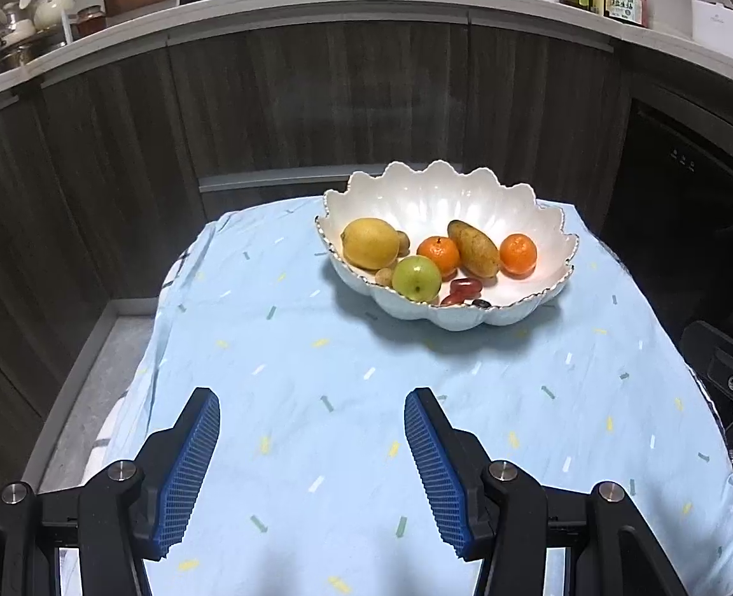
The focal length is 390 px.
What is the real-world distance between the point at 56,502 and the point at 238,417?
238mm

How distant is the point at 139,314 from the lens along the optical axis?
1.021m

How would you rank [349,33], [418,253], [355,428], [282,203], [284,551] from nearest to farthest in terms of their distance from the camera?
1. [284,551]
2. [355,428]
3. [418,253]
4. [282,203]
5. [349,33]

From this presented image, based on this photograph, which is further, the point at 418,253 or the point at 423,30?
the point at 423,30

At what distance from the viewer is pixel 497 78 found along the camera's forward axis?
66.3 cm

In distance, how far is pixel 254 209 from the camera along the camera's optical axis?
1.768 feet

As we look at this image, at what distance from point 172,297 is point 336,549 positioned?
30.3cm

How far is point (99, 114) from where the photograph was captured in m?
0.627

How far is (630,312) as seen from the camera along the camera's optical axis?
36.8cm

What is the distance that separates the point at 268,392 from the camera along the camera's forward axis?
30.8 centimetres

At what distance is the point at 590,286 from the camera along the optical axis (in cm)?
40.5

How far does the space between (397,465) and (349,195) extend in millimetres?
315

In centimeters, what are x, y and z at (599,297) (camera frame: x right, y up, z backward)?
(26.8, 0.1, -39.1)

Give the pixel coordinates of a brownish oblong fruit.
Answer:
(474, 248)

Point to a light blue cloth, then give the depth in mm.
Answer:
[317, 436], 279 mm

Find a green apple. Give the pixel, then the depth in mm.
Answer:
(417, 278), 359 mm

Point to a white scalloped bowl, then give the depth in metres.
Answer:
(444, 200), 0.501 metres

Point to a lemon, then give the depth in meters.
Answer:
(369, 243), 0.390 meters

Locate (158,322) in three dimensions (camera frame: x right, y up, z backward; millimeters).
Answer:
(-208, -25, -354)

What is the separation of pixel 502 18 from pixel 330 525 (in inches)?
32.39

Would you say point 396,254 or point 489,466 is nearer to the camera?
point 489,466

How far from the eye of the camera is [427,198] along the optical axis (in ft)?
1.647
